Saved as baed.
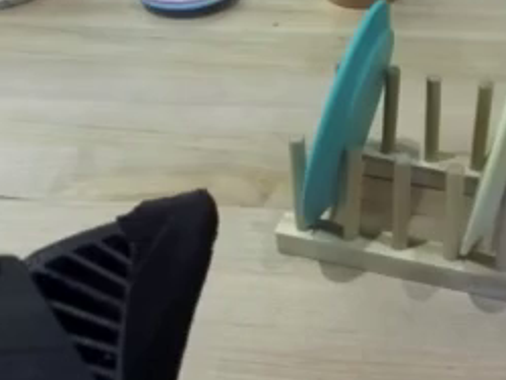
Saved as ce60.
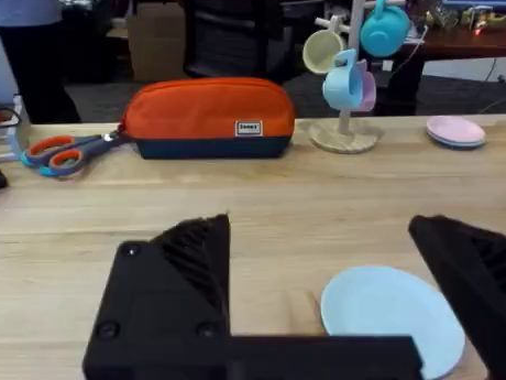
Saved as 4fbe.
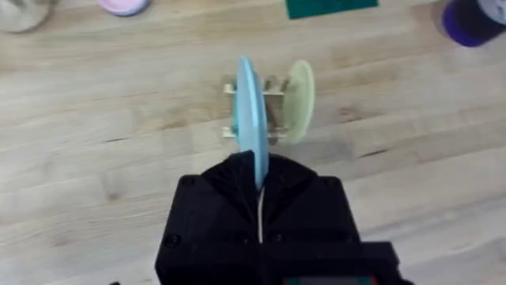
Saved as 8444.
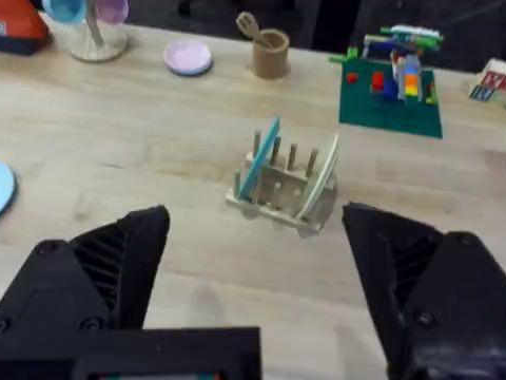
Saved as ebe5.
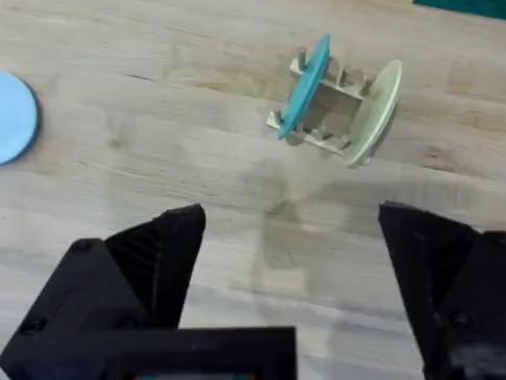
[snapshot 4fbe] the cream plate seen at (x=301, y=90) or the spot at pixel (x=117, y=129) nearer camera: the cream plate seen at (x=301, y=90)
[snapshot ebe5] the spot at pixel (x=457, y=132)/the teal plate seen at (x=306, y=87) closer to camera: the teal plate seen at (x=306, y=87)
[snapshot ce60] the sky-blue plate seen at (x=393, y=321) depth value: 34.8cm
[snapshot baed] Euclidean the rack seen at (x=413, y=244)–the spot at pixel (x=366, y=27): 11.2cm
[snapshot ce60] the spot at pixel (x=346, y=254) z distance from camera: 41.6cm
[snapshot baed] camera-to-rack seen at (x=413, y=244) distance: 36.1cm
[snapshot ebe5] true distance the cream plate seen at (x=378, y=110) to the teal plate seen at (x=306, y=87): 7.0cm
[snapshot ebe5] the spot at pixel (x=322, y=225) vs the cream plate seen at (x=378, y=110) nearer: the cream plate seen at (x=378, y=110)
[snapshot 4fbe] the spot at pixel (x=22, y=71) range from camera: 44.7cm
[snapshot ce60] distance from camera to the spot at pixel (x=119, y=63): 346.2cm
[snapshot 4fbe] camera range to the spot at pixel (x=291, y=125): 41.2cm
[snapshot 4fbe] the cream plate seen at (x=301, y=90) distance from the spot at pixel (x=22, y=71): 42.7cm
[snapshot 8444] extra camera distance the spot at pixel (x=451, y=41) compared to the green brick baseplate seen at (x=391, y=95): 147.1cm
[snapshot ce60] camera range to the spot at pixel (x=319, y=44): 55.1cm
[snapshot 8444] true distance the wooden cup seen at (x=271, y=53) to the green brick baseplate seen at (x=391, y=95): 20.2cm
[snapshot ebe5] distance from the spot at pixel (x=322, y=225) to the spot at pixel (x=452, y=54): 25.6cm
